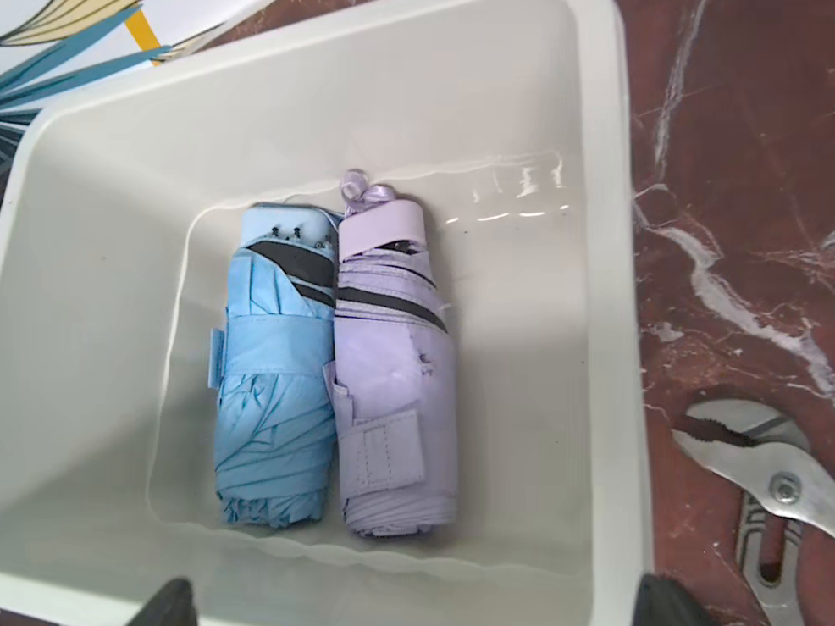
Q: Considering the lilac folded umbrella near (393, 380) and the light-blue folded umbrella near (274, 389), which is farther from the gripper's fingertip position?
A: light-blue folded umbrella
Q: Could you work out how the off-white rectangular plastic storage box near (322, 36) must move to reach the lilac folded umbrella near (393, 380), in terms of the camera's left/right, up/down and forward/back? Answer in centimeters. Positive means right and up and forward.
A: [2.6, -13.7, 5.5]
